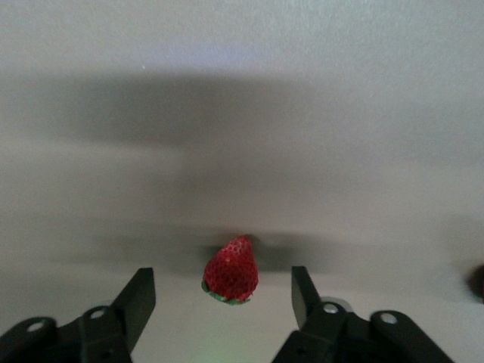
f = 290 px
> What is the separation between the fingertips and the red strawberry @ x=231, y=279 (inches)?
0.5 inches
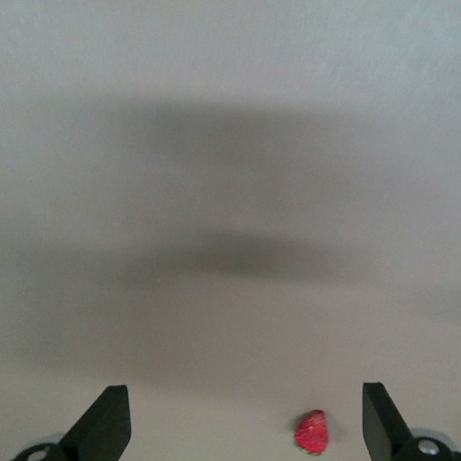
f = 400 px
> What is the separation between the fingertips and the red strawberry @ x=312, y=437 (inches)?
9.4 inches
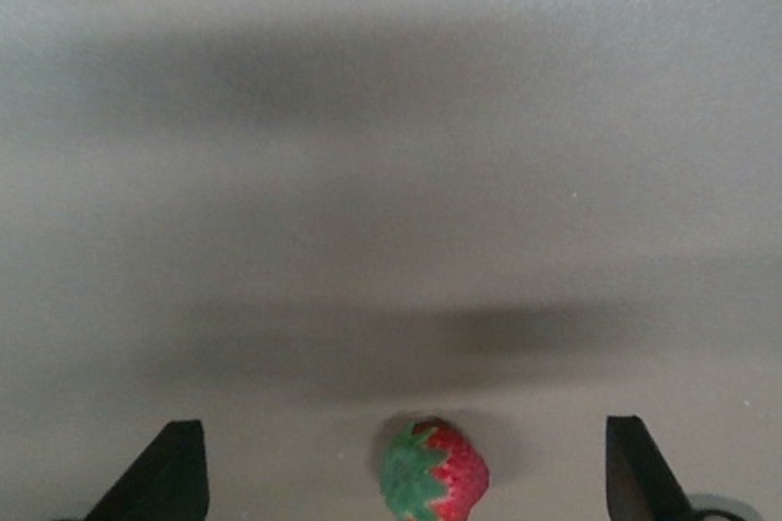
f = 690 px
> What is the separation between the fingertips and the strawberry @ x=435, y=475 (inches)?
2.4 inches
